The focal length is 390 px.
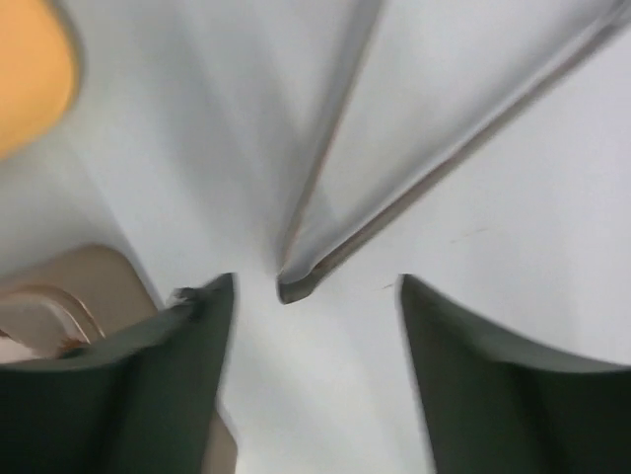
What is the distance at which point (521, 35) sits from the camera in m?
0.198

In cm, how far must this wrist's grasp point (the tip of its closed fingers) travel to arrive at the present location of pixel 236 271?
9.1

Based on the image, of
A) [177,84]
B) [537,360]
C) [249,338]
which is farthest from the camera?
[249,338]

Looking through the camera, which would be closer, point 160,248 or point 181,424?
point 181,424

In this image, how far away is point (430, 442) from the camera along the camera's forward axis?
111 mm

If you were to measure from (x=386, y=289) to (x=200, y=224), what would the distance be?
0.383ft

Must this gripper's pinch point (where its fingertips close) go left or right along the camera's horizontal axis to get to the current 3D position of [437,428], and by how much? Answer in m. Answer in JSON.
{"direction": "right", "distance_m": 0.033}

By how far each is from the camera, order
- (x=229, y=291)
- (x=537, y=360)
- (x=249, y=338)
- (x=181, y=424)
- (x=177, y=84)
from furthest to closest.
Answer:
(x=249, y=338)
(x=177, y=84)
(x=229, y=291)
(x=181, y=424)
(x=537, y=360)

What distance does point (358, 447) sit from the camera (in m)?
0.271

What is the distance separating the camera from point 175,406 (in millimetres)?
90

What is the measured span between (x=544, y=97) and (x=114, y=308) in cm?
25.2

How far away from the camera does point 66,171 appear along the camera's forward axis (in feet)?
0.673

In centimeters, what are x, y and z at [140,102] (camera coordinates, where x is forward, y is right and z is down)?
(19.8, -9.3, -7.1)

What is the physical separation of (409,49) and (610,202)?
5.98 inches

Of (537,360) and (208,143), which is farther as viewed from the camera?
(208,143)

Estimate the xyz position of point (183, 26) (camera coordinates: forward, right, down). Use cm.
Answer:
(18.9, -6.7, -10.5)

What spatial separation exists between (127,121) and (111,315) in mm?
99

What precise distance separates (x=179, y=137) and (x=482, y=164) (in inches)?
6.59

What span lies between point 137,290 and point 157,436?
0.506ft

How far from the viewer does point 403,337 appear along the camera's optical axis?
0.247 meters

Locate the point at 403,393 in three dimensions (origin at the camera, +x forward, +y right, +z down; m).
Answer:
(0.260, 0.057, 0.104)

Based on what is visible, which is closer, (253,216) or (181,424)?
(181,424)

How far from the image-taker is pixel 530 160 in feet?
0.715

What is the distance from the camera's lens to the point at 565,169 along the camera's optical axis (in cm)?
22.1

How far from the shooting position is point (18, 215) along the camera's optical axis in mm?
210

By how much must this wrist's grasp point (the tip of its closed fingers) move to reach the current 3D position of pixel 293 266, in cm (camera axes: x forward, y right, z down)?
(7.9, -1.4, -0.1)

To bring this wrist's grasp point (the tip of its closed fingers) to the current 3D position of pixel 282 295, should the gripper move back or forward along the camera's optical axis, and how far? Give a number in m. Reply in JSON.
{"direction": "forward", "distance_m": 0.084}
